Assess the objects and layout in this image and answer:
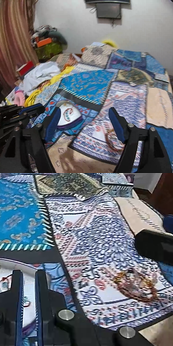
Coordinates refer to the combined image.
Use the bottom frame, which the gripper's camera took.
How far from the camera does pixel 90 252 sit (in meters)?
0.296

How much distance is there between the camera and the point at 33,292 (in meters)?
0.225

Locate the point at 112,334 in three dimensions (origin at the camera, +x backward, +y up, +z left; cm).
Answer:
(-8.2, -3.3, -1.3)

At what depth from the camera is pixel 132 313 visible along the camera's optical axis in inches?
9.24

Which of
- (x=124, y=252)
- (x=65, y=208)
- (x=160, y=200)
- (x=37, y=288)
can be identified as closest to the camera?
(x=37, y=288)

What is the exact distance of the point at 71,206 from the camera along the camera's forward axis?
406 mm

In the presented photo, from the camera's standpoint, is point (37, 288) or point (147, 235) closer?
point (37, 288)

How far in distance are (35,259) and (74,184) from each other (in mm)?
339

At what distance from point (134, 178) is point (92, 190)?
1.836 metres

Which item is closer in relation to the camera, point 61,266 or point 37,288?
point 37,288

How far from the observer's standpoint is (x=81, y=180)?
0.581 metres

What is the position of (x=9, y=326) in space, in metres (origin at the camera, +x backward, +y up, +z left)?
(-0.075, -0.029, 0.030)

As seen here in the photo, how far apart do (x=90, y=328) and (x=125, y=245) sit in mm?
264

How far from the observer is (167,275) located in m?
0.323

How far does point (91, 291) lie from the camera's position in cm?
24.6

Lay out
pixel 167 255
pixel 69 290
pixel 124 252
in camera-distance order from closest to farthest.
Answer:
1. pixel 167 255
2. pixel 69 290
3. pixel 124 252

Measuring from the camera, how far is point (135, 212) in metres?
0.500

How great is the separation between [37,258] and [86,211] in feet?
0.544

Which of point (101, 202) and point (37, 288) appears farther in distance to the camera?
point (101, 202)

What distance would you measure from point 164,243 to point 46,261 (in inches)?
8.16

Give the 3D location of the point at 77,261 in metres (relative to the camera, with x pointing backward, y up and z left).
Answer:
(-0.294, -0.003, 0.013)

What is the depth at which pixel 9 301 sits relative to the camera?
8.9 cm

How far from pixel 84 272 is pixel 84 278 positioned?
11 mm
